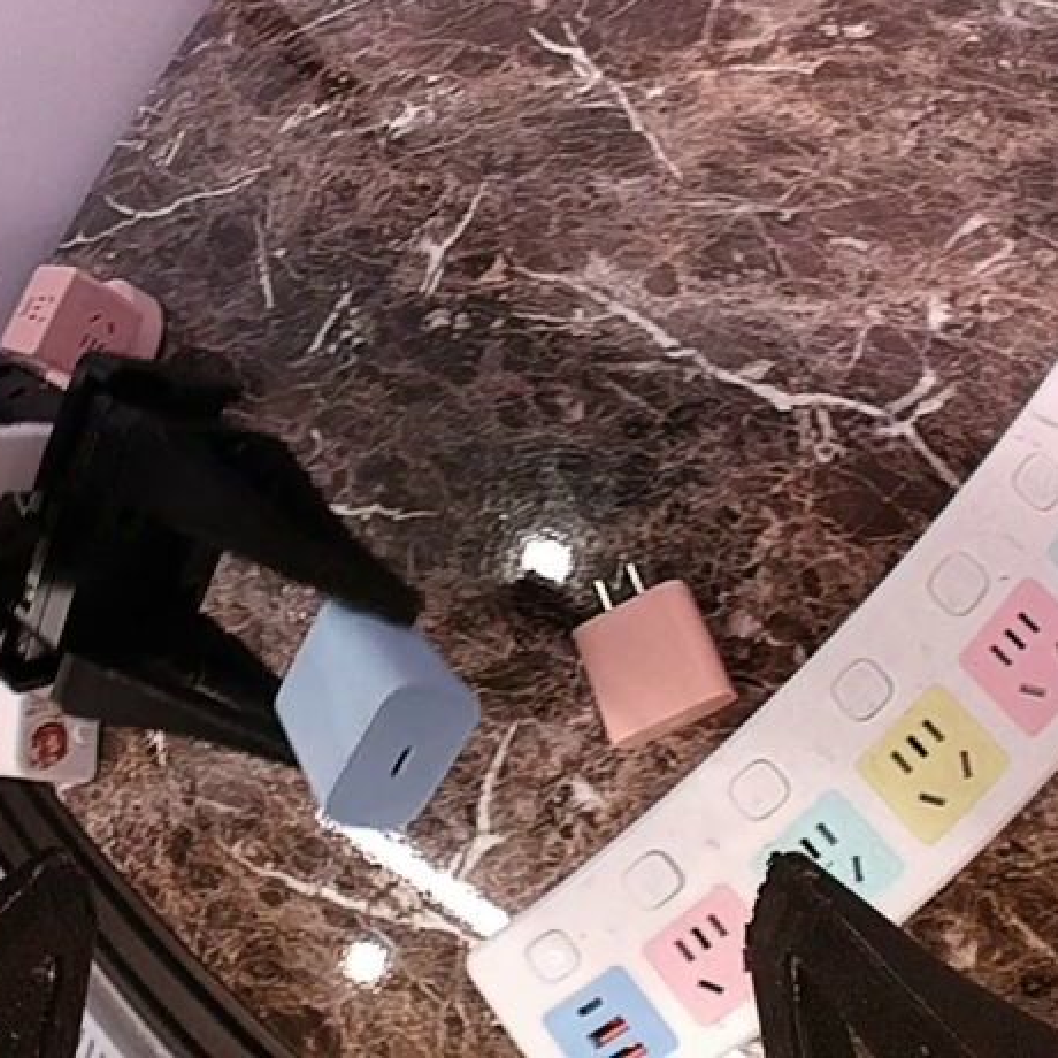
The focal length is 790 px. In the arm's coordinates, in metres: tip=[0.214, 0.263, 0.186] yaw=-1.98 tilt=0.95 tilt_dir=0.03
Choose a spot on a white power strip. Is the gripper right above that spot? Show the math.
White power strip: at (953, 695)
Where the gripper would land: (688, 841)
Offset right in the picture ~ 0.082 m
Offset up in the picture ~ 0.031 m
Picture right, in the arm's axes = (cos(yaw), sin(yaw)) = (cos(-1.98), sin(-1.98)) = (-0.398, -0.917)
Picture up, in the arm's axes = (-sin(yaw), cos(yaw)) = (0.917, -0.398)
Move = offset right * picture right + offset up * picture up = 0.082 * (-0.398, -0.917) + 0.031 * (0.917, -0.398) = (-0.004, -0.088) m
Goal = tip + move = (0.214, 0.263) + (-0.004, -0.088) = (0.210, 0.175) m
Distance to move = sqrt((-0.004)**2 + (-0.088)**2) = 0.088 m
Lined up (within 0.02 m)? 0.088 >= 0.02, so no
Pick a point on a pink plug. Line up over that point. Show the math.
Pink plug: at (72, 316)
Where the gripper would land: (688, 841)
Offset right in the picture ~ -0.309 m
Offset up in the picture ~ 0.282 m
Picture right, in the arm's axes = (cos(yaw), sin(yaw)) = (cos(-1.98), sin(-1.98)) = (-0.398, -0.917)
Picture up, in the arm's axes = (-sin(yaw), cos(yaw)) = (0.917, -0.398)
Move = offset right * picture right + offset up * picture up = -0.309 * (-0.398, -0.917) + 0.282 * (0.917, -0.398) = (0.382, 0.171) m
Goal = tip + move = (0.214, 0.263) + (0.382, 0.171) = (0.596, 0.434) m
Distance to move = sqrt(0.382**2 + 0.171**2) = 0.419 m
Lined up already (within 0.02 m)? 0.419 >= 0.02, so no
